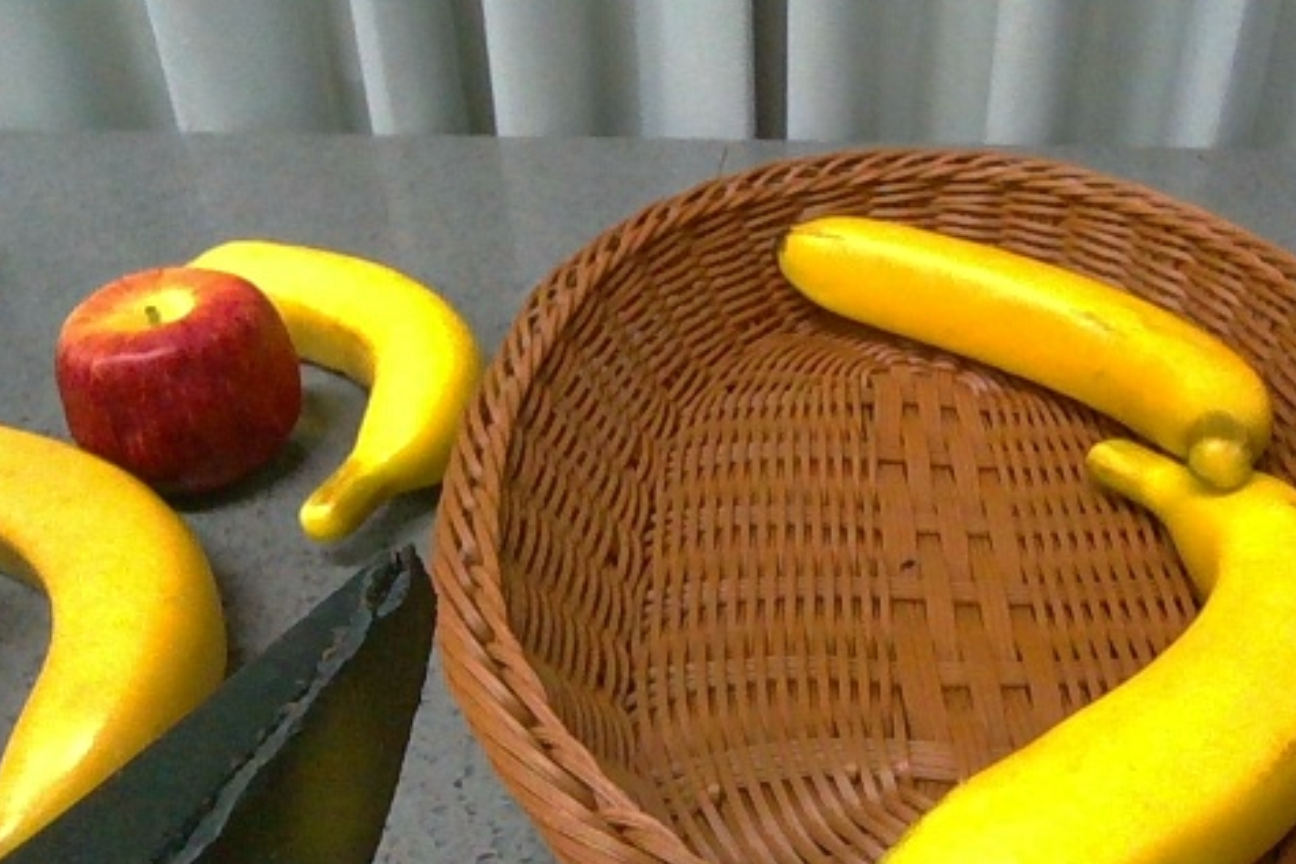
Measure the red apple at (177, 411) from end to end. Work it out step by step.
Actual span ~ 7.5 cm
Edge pixels: (177, 269), (177, 493)
Apparent span = 493 - 269 = 224 px
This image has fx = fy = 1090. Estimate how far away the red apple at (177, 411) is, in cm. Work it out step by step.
Distance from the camera = focal length * actual span / apparent span = 1090 * 7.5 / 224 = 36.5 cm
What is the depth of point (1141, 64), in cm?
65.0
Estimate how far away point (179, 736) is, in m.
0.073
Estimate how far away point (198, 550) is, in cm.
30.5
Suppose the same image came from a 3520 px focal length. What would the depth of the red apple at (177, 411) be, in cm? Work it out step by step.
Distance from the camera = focal length * actual span / apparent span = 3520 * 7.5 / 224 = 117.9 cm
